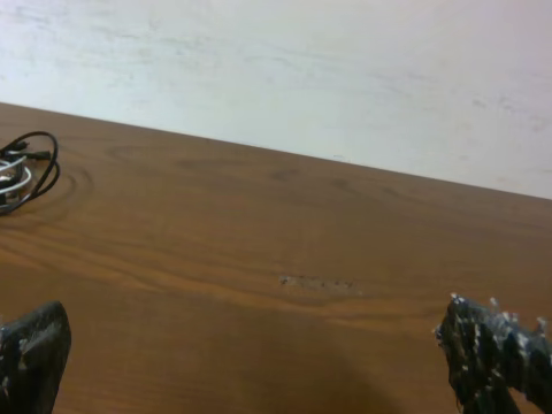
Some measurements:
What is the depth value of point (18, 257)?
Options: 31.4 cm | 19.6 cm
31.4 cm

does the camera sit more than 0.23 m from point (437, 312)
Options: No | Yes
Yes

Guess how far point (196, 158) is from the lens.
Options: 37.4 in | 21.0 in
21.0 in

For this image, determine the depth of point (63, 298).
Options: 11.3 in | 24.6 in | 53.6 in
11.3 in

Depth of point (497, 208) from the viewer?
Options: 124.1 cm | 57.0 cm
57.0 cm

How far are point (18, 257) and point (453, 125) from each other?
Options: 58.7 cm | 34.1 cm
58.7 cm

